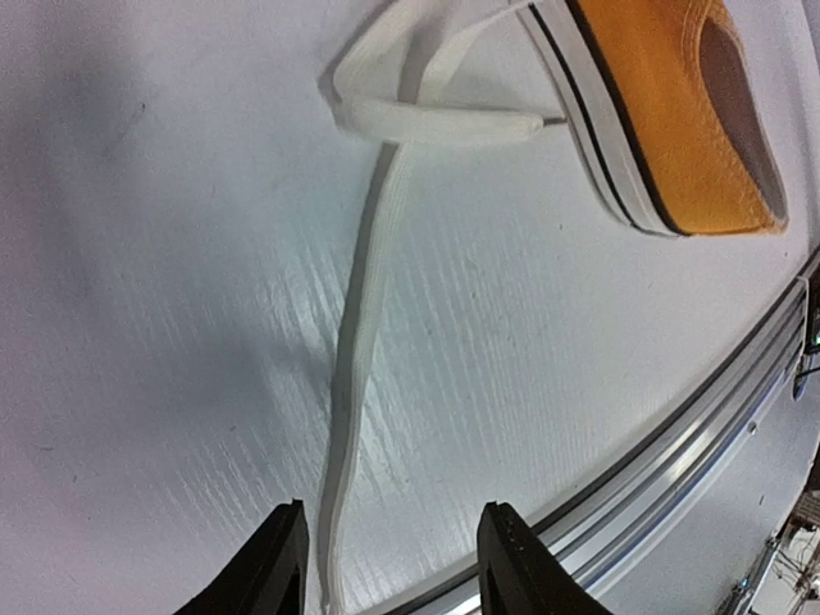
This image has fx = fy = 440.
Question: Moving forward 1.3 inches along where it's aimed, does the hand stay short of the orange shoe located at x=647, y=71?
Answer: Yes.

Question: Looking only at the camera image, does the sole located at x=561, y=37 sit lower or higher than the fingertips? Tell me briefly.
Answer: The sole located at x=561, y=37 is higher in the camera image.

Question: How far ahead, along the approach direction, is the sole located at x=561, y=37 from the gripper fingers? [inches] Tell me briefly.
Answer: Around 3.9 inches to go.

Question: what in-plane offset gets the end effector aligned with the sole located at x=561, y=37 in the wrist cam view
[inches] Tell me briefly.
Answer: Correction is 2.3 inches right and 4.6 inches up.

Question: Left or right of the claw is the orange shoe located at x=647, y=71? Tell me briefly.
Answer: Right.

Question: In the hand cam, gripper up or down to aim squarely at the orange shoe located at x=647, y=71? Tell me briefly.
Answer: Direction: up.

